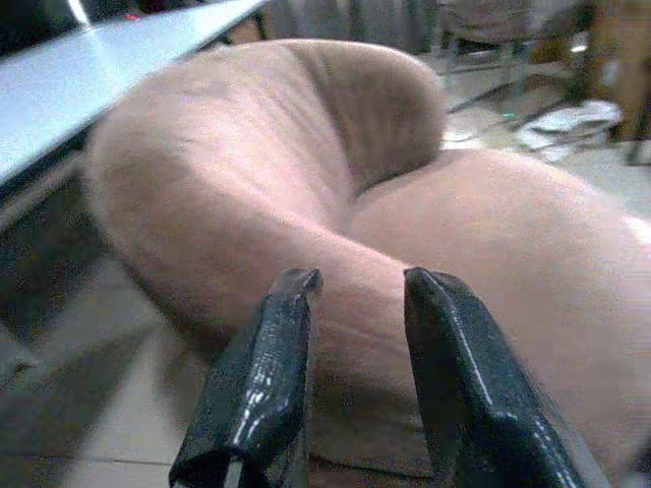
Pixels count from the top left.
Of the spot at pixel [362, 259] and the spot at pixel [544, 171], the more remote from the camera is the spot at pixel [544, 171].
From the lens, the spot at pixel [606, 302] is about 54 cm away.
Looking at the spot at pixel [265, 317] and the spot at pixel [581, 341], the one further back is the spot at pixel [581, 341].
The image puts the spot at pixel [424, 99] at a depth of 87 cm.
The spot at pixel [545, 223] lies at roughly 67 cm from the camera.
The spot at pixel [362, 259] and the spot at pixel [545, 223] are 47 cm apart.
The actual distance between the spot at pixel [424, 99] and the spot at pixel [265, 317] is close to 88 cm.
